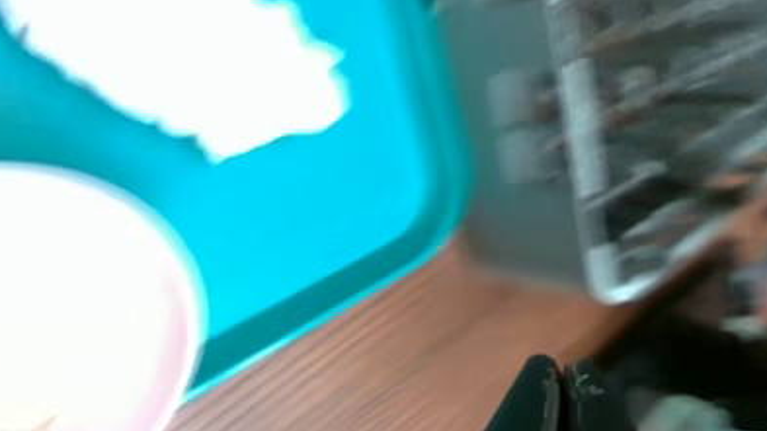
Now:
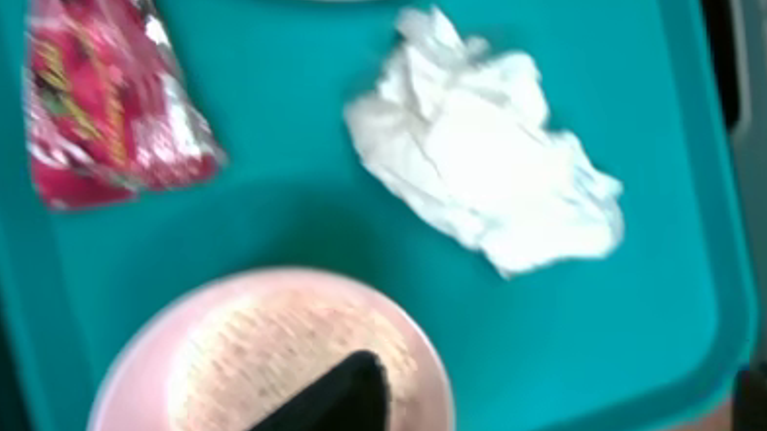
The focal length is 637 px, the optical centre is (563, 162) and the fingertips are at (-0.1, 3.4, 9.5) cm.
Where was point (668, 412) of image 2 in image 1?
[397, 264]
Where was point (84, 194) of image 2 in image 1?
out of view
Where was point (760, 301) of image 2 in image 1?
[460, 159]
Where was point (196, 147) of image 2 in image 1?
out of view
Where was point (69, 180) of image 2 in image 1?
out of view
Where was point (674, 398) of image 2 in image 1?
[401, 251]
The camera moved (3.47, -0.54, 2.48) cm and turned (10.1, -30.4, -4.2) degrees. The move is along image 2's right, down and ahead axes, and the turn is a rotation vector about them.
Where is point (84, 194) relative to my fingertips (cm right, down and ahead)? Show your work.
In image 1: out of view, so can't triangulate
Depth by eye ≈ 23.5 cm
Right of the camera ≈ -17.9 cm
Down from the camera ≈ 1.2 cm
Offset = (right, down, depth) - fingertips = (-17.9, 1.2, 23.5) - (-0.1, 3.4, 9.5) = (-17.8, -2.2, 14.0) cm
Between the fingers? no
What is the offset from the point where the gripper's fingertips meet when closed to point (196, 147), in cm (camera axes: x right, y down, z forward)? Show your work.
In image 1: out of view, so can't triangulate
Depth by eye ≈ 24.8 cm
Right of the camera ≈ -14.5 cm
Down from the camera ≈ -0.6 cm
Offset = (right, down, depth) - fingertips = (-14.5, -0.6, 24.8) - (-0.1, 3.4, 9.5) = (-14.4, -4.0, 15.3) cm
Between the fingers? no
